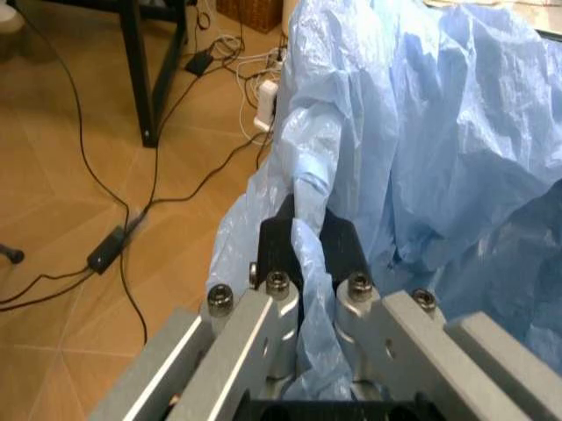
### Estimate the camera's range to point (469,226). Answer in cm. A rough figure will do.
16 cm

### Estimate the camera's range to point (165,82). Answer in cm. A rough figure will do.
133 cm

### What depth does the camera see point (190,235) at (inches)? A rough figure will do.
40 in

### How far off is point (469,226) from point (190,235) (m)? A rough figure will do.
0.96 m

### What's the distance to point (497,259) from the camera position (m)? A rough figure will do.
0.17 m

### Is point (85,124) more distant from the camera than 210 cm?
no

